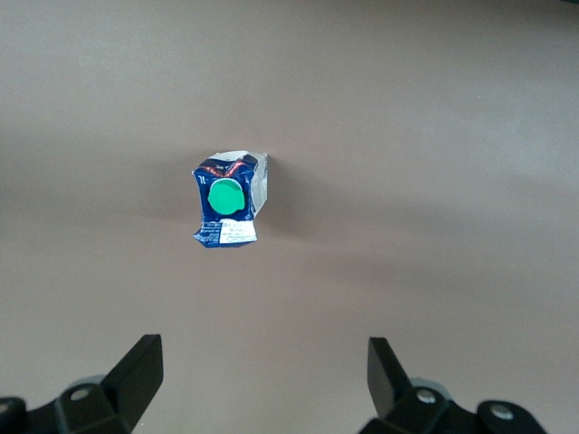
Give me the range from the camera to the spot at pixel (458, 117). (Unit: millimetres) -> 500 mm
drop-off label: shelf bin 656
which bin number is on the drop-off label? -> the label says bin 656.
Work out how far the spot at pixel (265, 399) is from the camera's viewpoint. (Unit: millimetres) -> 619 mm
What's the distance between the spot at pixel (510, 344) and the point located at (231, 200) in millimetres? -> 567 mm
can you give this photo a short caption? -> small carton below an open gripper
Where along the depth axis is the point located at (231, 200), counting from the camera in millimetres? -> 328 mm
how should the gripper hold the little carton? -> gently by its sides, without squeezing hard
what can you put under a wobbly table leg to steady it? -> a folded piece of cardboard
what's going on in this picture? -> a small blue and white carton with a green circle on it sits on a plain pale surface, with two black gripper fingers at the bottom edge.
